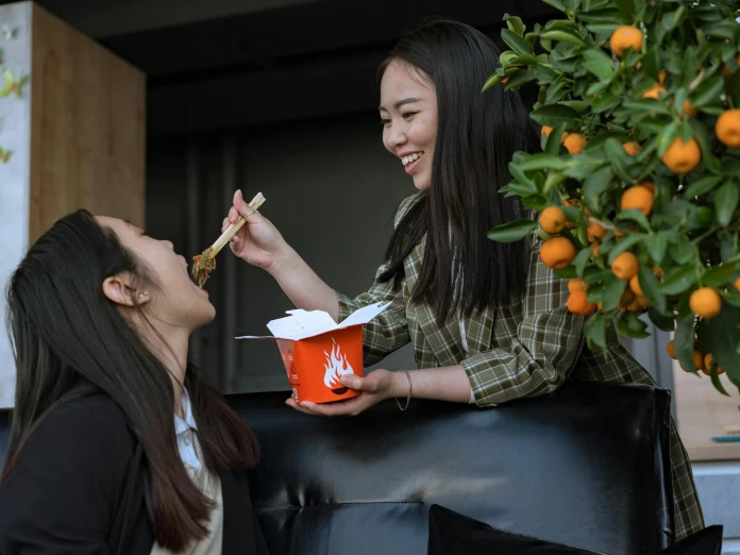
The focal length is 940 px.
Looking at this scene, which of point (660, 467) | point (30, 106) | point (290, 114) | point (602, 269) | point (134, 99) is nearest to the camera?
point (602, 269)

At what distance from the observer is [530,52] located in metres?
1.17

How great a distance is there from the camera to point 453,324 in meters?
1.75

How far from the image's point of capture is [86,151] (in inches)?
154

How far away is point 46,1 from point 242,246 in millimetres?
3259

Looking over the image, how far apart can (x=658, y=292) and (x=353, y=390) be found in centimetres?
69

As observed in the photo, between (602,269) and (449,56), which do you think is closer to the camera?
(602,269)

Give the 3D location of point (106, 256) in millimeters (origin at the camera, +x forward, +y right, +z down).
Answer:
(1477, -415, -33)

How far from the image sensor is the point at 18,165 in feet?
11.7

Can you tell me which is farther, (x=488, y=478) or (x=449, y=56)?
(x=449, y=56)

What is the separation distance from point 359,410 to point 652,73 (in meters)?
0.79

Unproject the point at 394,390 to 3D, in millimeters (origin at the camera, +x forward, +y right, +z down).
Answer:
(1506, 40, 181)

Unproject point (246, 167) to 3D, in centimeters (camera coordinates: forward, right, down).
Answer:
(621, -82, -73)

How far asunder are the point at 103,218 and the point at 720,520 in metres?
2.29

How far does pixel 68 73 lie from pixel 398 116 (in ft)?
7.93

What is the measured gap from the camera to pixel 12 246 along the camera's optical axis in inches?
138

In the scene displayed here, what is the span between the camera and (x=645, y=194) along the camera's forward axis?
2.81ft

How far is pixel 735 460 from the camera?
3234 mm

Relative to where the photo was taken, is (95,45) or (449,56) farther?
(95,45)

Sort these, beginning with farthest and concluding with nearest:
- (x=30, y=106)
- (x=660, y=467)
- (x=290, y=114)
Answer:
(x=290, y=114)
(x=30, y=106)
(x=660, y=467)

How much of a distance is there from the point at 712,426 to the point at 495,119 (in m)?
2.04

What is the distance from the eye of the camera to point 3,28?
367cm

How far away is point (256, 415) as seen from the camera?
1.67 m
